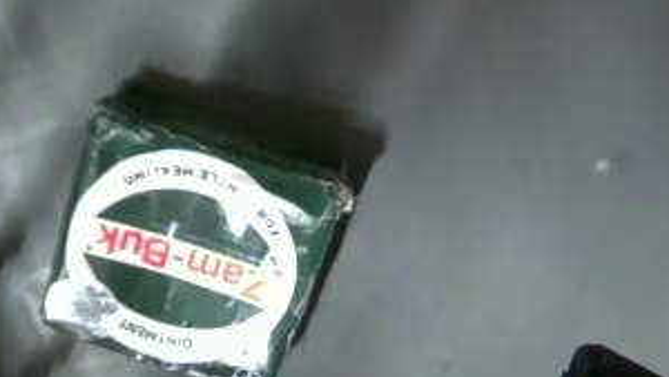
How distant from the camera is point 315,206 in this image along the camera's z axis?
0.551 ft

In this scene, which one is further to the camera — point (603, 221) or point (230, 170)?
point (603, 221)

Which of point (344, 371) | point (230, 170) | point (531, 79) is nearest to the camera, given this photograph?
point (230, 170)

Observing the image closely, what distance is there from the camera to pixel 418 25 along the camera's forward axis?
0.182 metres

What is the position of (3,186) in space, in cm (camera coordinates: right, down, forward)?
(-9.2, 0.0, 19.0)

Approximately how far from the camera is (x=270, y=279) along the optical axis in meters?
0.175

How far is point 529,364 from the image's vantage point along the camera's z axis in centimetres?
21.0

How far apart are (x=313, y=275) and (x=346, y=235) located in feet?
0.086

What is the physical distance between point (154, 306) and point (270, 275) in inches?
1.18

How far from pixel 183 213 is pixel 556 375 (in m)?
0.112

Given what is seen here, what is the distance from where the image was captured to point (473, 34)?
0.184 meters

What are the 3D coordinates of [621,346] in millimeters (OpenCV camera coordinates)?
(73, 41, 210)

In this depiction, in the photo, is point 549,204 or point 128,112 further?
point 549,204

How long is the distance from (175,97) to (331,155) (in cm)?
4.3

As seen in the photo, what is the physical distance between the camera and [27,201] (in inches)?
7.55

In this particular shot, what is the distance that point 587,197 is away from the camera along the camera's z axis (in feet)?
0.646

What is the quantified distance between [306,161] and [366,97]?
0.025 metres

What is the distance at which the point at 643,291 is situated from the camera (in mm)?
205

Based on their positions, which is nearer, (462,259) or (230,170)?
(230,170)

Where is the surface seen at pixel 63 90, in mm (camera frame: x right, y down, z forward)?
(-72, -26, 182)

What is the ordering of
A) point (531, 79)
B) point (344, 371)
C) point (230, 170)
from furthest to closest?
point (344, 371) > point (531, 79) > point (230, 170)

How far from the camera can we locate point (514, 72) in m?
0.187

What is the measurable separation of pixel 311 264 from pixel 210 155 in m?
0.035
